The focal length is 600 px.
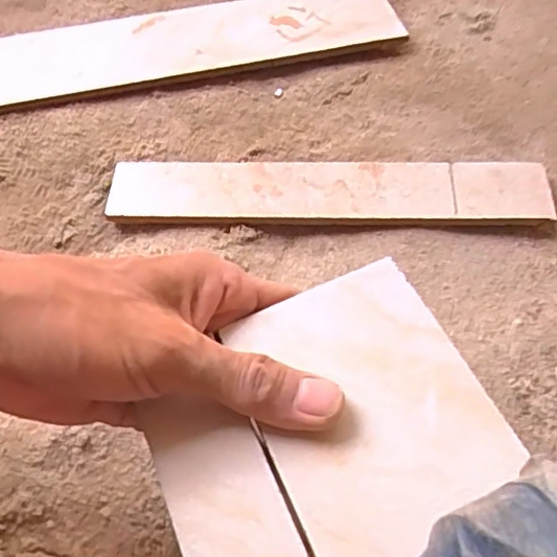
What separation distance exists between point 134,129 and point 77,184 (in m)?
0.06

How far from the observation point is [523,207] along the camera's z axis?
36.6cm

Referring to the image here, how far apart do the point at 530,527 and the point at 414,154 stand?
12.23 inches

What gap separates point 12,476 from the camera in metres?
0.31

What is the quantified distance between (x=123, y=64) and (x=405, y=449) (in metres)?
0.38

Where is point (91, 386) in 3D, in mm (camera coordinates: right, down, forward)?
(-66, 38, 214)

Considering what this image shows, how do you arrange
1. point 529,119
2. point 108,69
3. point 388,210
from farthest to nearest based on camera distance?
1. point 108,69
2. point 529,119
3. point 388,210

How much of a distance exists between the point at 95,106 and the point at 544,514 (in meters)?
0.41

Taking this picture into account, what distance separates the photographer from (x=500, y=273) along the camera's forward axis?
14.08 inches

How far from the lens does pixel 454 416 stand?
9.20 inches

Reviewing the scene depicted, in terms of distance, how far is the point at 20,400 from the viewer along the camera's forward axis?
0.23 metres

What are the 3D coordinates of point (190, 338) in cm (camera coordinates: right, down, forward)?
(-3.2, 2.2, 22.3)

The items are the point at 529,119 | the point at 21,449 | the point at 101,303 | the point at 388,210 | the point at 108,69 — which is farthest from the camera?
the point at 108,69

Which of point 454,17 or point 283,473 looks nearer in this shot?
point 283,473

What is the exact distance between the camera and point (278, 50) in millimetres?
460

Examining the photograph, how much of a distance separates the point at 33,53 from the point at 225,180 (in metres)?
0.22

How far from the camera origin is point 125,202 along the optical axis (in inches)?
15.10

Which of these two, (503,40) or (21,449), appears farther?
(503,40)

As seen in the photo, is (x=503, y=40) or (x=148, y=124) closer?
(x=148, y=124)

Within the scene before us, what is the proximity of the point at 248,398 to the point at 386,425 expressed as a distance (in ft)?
0.18

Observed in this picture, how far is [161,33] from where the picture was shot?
1.553ft

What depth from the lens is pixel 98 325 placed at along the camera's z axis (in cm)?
21.6

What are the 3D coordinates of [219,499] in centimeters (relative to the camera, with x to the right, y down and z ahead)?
(-2.1, 7.9, 22.3)
